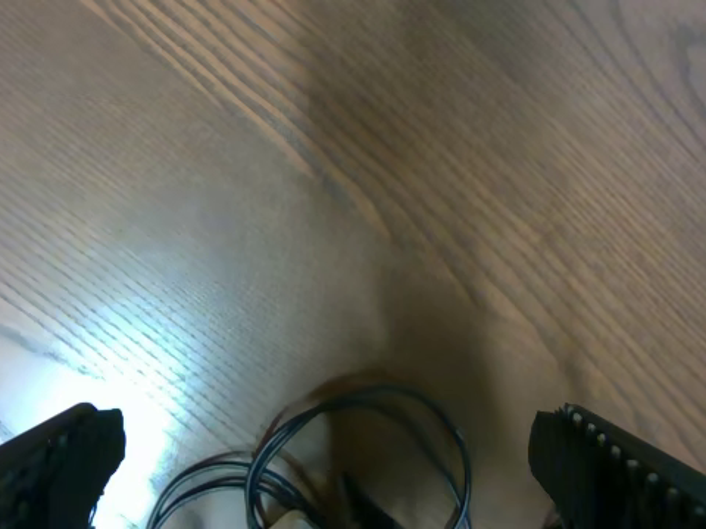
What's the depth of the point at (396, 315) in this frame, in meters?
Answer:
0.33
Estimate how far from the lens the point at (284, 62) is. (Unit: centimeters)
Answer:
30
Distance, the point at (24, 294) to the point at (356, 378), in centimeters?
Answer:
22
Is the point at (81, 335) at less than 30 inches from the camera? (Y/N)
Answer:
Y
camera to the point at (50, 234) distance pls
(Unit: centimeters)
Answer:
28
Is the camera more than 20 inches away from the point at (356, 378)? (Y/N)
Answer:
N
